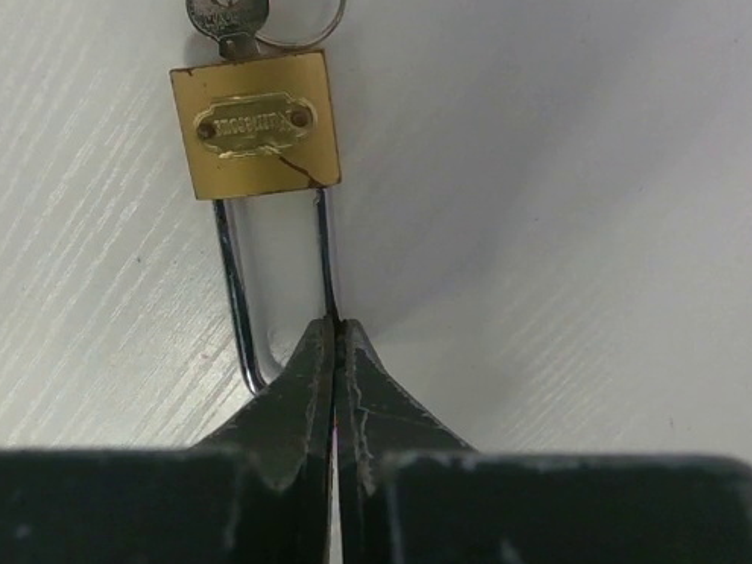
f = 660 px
[request] Would a small pan to the left move the silver key at [230, 23] closer to the edge of the picture?
[reply] No.
[request] After exchanging the two side halves of this picture, would the left half contain the brass-coloured padlock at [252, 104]?
[reply] No.
[request] A puck slides from the brass-coloured padlock horizontally toward the left border of the image. Will it go over the image's central vertical line?
[reply] No.
